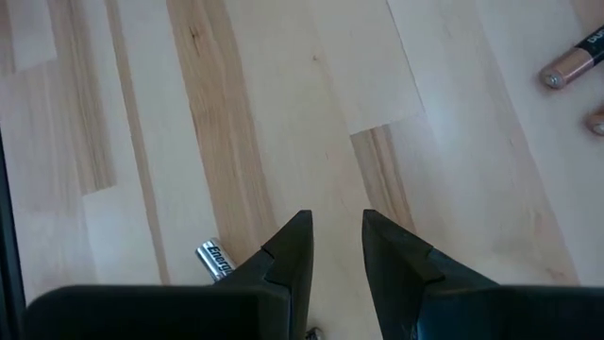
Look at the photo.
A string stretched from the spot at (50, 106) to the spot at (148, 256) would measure 13 centimeters.
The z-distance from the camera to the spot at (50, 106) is 21 centimeters.
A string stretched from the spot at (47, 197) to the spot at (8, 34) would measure 12 centimeters.
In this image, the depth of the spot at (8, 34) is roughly 22 centimeters.
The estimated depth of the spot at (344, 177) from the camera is 17 centimeters.
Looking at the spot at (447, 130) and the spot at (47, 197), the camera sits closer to the spot at (447, 130).
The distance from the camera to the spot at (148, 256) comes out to 18 centimeters.
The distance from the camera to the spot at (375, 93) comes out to 17 centimeters.
